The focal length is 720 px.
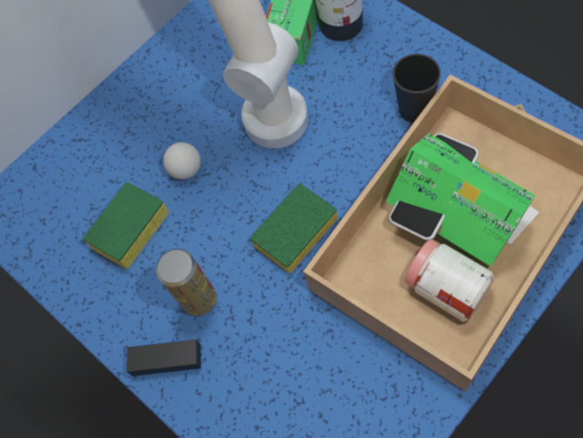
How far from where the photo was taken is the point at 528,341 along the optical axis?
1.842 meters

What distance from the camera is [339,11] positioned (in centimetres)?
115.7

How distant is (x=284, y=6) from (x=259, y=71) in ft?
0.811

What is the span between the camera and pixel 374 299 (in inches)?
40.24

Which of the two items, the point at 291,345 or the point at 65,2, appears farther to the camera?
the point at 65,2

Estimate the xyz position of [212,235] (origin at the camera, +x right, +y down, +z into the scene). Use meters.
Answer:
(-0.120, 0.024, 1.100)

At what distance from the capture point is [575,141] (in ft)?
3.305

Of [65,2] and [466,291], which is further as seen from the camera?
[65,2]

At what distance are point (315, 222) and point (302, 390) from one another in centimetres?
24.1

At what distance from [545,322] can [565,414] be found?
0.235 m

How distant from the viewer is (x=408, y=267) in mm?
1036

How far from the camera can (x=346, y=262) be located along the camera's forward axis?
1051 millimetres

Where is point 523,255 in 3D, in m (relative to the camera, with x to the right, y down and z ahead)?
(0.334, 0.052, 1.021)

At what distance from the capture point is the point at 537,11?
7.471ft

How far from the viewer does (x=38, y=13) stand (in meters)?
1.065

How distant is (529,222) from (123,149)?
648mm

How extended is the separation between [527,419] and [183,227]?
110.6cm

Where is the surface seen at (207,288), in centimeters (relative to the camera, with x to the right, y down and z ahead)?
(-11.5, 9.5, 100.0)

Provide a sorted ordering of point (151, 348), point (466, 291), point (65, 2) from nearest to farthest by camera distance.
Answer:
point (466, 291)
point (151, 348)
point (65, 2)

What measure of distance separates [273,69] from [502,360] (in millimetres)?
506

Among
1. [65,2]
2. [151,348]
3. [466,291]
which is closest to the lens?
[466,291]

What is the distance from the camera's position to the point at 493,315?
0.991m
